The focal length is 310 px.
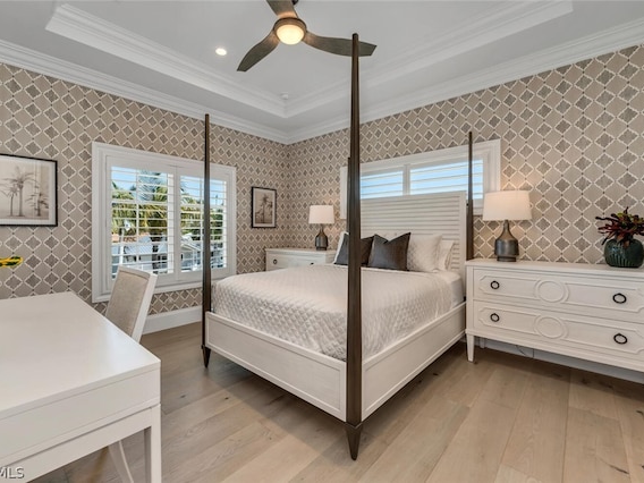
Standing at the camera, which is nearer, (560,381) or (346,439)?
(346,439)

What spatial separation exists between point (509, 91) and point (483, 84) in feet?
0.86

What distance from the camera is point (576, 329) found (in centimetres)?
246

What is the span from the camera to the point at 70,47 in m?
2.61

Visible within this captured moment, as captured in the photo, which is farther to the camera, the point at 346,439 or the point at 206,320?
the point at 206,320

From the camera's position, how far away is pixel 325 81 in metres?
3.67

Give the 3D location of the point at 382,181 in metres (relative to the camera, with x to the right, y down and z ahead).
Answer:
(0.77, -0.78, 4.11)

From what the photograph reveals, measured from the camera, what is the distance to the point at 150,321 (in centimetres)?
353

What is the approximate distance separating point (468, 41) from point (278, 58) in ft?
5.85

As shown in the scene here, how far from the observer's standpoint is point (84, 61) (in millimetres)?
2845

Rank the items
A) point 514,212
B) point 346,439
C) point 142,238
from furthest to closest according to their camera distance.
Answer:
point 142,238, point 514,212, point 346,439

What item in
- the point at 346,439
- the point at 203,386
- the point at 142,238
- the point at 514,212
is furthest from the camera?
the point at 142,238

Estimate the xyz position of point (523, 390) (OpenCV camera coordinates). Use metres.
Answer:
(1.51, 1.12, 2.44)

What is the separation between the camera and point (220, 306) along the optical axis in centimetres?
260

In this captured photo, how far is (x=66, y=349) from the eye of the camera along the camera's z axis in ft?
3.42

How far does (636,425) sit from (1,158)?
5111 millimetres

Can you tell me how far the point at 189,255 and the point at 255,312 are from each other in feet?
6.85

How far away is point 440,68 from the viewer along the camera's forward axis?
10.4 ft

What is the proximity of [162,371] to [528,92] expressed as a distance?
13.8 feet

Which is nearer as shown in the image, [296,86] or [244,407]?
[244,407]

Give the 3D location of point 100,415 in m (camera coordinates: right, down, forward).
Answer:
(-0.62, 0.49, 0.84)

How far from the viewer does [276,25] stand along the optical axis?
2.03m

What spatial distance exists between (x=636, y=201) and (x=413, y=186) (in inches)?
74.1
